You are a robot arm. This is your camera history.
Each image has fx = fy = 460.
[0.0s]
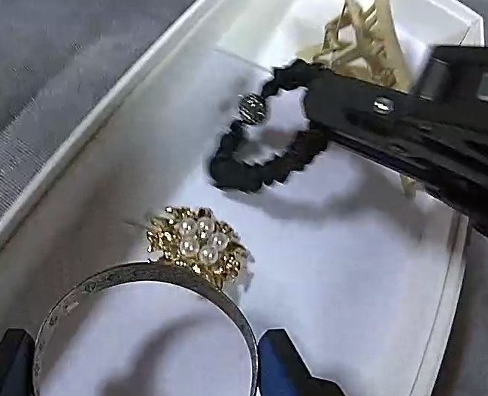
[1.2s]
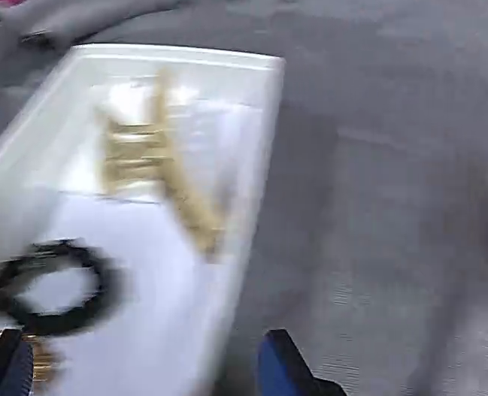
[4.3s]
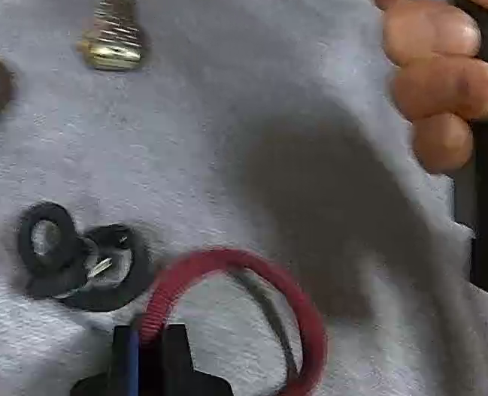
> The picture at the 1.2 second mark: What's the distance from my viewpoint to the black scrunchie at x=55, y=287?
8.1 inches
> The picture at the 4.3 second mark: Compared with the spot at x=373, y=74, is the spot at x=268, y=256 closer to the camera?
Yes
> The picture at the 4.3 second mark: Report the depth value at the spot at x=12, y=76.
6.2 inches
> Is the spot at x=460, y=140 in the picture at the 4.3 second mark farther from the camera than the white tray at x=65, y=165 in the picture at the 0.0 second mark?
No
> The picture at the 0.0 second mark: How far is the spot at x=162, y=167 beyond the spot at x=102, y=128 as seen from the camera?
1.0 inches
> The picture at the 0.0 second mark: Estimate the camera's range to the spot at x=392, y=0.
10.3 inches
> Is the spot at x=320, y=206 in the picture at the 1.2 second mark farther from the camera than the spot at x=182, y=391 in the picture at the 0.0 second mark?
Yes
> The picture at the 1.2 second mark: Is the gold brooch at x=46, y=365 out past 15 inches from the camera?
No
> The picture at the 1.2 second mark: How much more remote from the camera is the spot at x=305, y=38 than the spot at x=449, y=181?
5.9 inches
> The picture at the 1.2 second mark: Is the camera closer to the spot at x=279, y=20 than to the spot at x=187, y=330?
No
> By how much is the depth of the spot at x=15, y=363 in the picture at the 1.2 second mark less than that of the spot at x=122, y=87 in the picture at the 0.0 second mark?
2.6 inches
